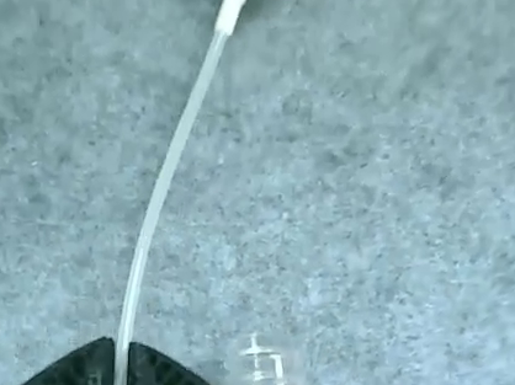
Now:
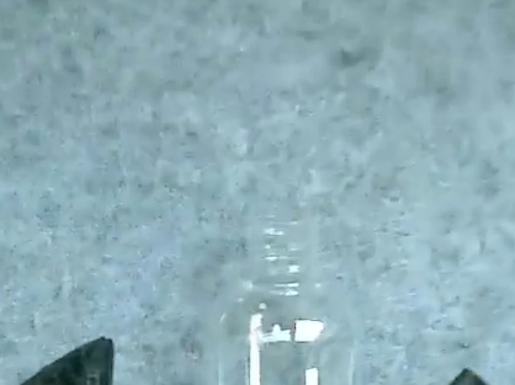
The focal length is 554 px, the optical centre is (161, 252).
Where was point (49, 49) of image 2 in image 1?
[12, 182]
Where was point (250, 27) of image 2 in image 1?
[228, 136]
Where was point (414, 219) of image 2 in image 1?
[425, 321]
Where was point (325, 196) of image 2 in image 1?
[324, 307]
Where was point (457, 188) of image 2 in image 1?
[471, 284]
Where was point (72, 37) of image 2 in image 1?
[34, 166]
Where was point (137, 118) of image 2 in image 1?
[112, 245]
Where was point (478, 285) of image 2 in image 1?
[501, 384]
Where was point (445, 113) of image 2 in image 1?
[451, 206]
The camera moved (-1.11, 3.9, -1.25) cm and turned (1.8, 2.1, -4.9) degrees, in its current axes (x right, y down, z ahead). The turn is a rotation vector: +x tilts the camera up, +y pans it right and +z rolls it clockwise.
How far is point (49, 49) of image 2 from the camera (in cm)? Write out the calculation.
In image 1: (12, 182)
Lens distortion: small
Corrected for the turn = (12, 182) rotated by (-1.8, -2.1, 4.9) degrees = (-4, 186)
Parallax in y = 186 - 49 = 137 px
Pixels from centre = 186 - 252 = -66 px
Depth = (focal length * move down - pixels from centre * move ahead) / parallax = (554 * 3.9 - (-66) * (-1.25)) / 137 = (2160.6 - 82.5) / 137 = 2078.1 / 137 = 15.2 cm
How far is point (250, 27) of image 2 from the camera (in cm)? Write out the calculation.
In image 1: (228, 136)
Lens distortion: small
Corrected for the turn = (228, 136) rotated by (-1.8, -2.1, 4.9) degrees = (216, 160)
Parallax in y = 160 - 27 = 133 px
Pixels from centre = 160 - 252 = -92 px
Depth = (focal length * move down - pixels from centre * move ahead) / parallax = (554 * 3.9 - (-92) * (-1.25)) / 133 = (2160.6 - 115) / 133 = 2045.6 / 133 = 15.4 cm
